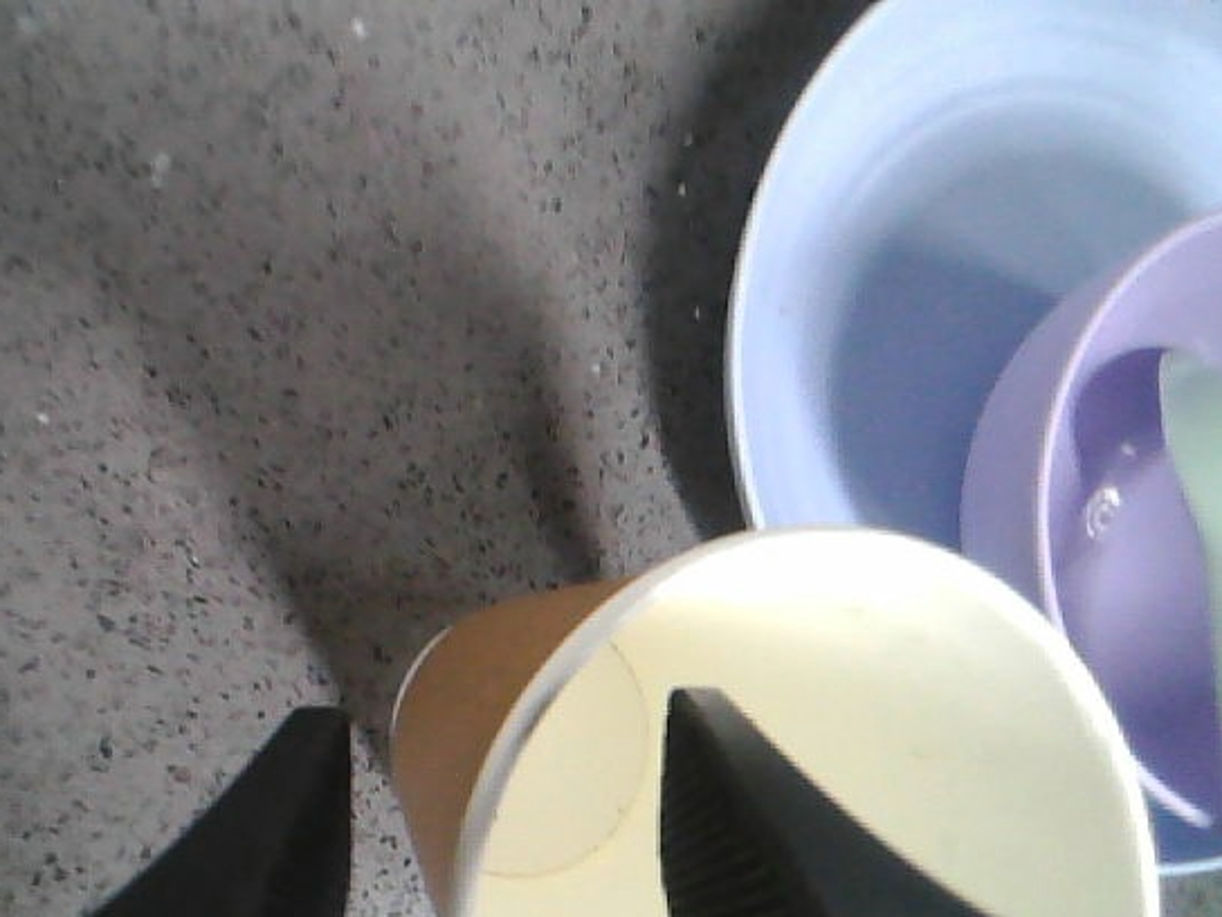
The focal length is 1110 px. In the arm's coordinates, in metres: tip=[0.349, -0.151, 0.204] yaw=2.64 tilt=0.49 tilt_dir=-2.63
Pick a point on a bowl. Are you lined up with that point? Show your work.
Bowl: pixel (1074, 506)
Where the gripper would land: (508, 768)
Error right in the image ≈ 0.178 m
Error up in the image ≈ 0.034 m
Image right, in the arm's axes = (cos(yaw), sin(yaw)) = (cos(2.64), sin(2.64)) = (-0.877, 0.481)
Image up, in the arm's axes = (-sin(yaw), cos(yaw)) = (-0.481, -0.877)
Move = error right × image right + error up × image up = 0.178 × (-0.877, 0.481) + 0.034 × (-0.481, -0.877) = (-0.172, 0.056) m
Target = tip + move = (0.349, -0.151) + (-0.172, 0.056) = (0.177, -0.095) m
Distance to move = √((-0.172)² + 0.056²) = 0.181 m
Lined up (within 0.02 m)? 0.181 ≥ 0.02, so no
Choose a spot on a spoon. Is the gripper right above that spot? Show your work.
Spoon: pixel (1205, 405)
Where the gripper would land: (508, 768)
Error right in the image ≈ 0.215 m
Error up in the image ≈ 0.060 m
Image right, in the arm's axes = (cos(yaw), sin(yaw)) = (cos(2.64), sin(2.64)) = (-0.877, 0.481)
Image up, in the arm's axes = (-sin(yaw), cos(yaw)) = (-0.481, -0.877)
Move = error right × image right + error up × image up = 0.215 × (-0.877, 0.481) + 0.060 × (-0.481, -0.877) = (-0.217, 0.051) m
Target = tip + move = (0.349, -0.151) + (-0.217, 0.051) = (0.132, -0.100) m
Distance to move = √((-0.217)² + 0.051²) = 0.223 m
Lined up (within 0.02 m)? 0.223 ≥ 0.02, so no
